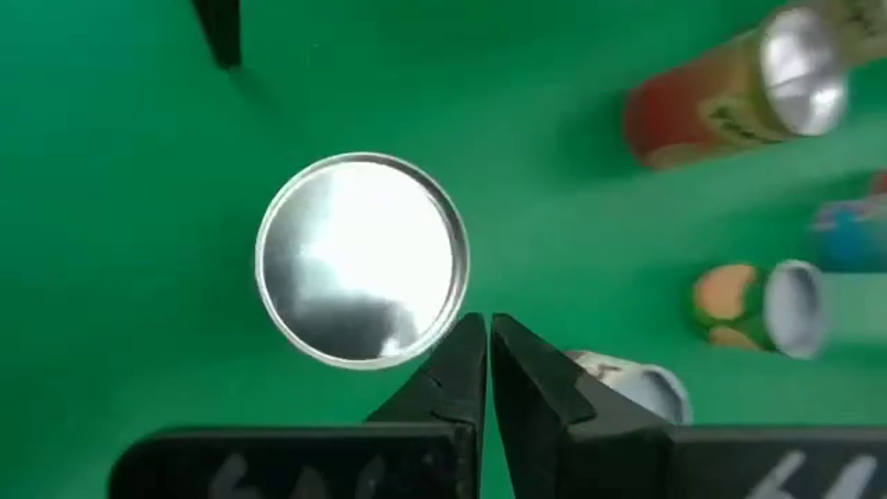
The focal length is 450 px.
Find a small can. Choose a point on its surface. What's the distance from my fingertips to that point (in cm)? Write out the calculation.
Where the fingertips would meet: at (489, 332), depth: about 11.0 cm
Small can: at (756, 96), depth: about 22.6 cm
Ahead = object depth - fingertip depth = 22.6 - 11.0 = 11.6 cm
Right of the fingertips: about 14.7 cm
Down from the fingertips: about -9.9 cm
Total distance = sqrt(ahead^2 + right^2 + down^2) = sqrt(11.6^2 + 14.7^2 + (-9.9)^2) = 21.2 cm
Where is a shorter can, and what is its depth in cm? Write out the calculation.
Pixel: (758, 305)
Edges: (759, 269), (759, 349)
Span in the image = 349 - 269 = 80 px
Physical span: about 5.4 cm
Depth = focal length * physical span / span in the image = 450 * 5.4 / 80 = 30.4 cm
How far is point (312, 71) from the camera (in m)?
0.221
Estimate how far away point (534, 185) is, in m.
0.273
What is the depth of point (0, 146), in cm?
17.1
